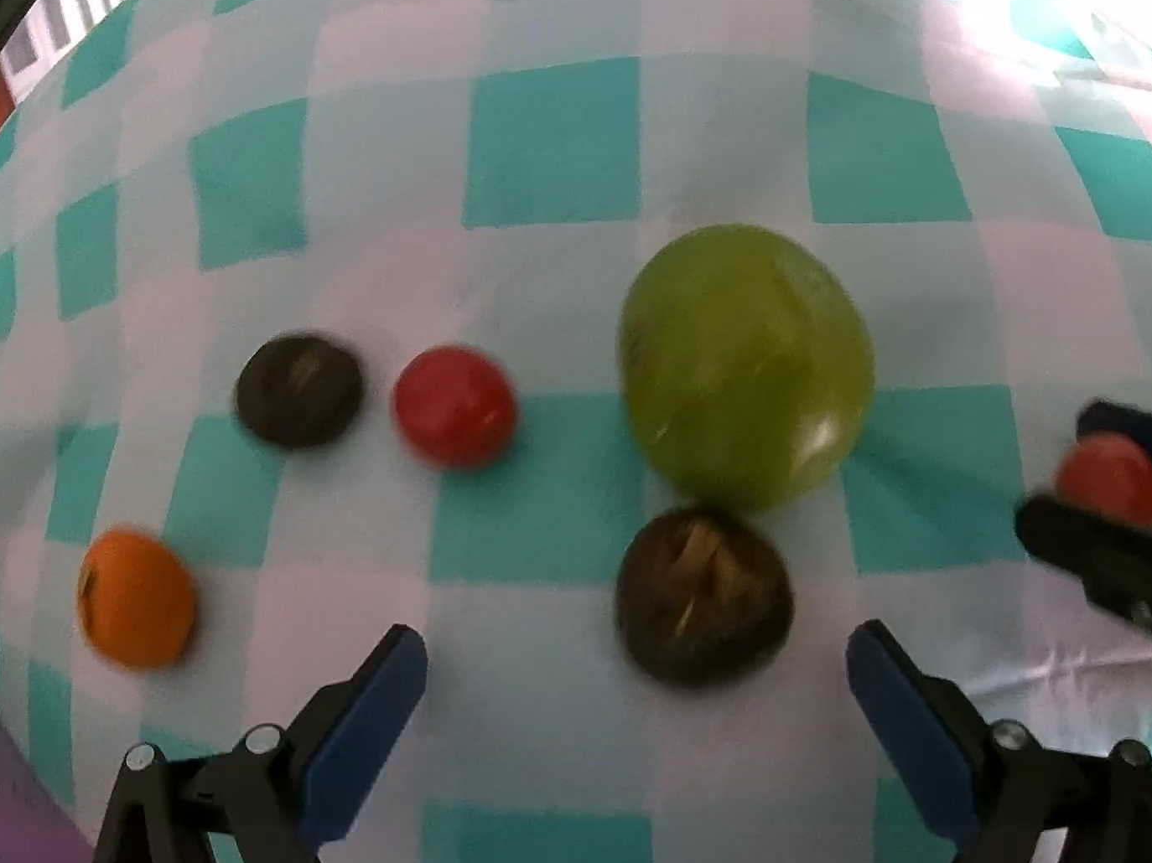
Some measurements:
The dark brown fruit at column 704, row 605 has a width of 3.7 centimetres.
